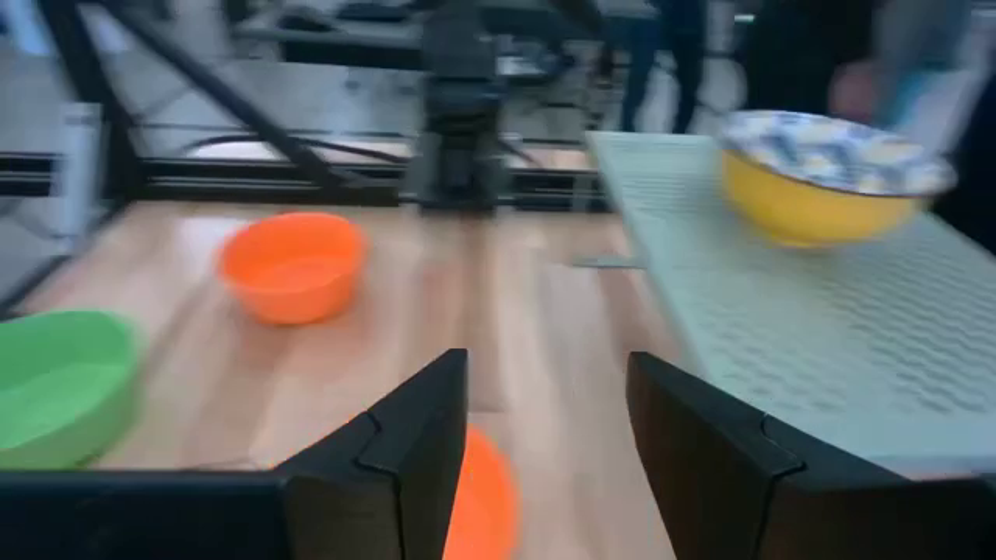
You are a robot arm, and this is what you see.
### Give me the width of the top orange bowl located at (291, 257), please. (in cm) Format: JSON
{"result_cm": 11.1}

### Which of the green bowl located at (67, 349) and the top orange bowl located at (291, 257) is at the greater distance from the camera? Format: JSON
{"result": "top orange bowl"}

